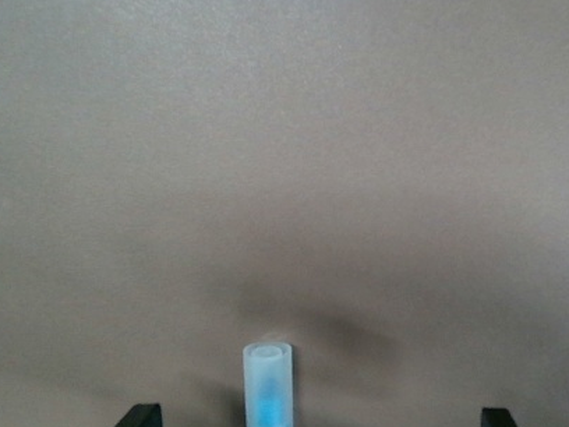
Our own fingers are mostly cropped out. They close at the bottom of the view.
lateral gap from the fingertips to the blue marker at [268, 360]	0.02m to the left
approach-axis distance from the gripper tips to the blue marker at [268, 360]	0.01m
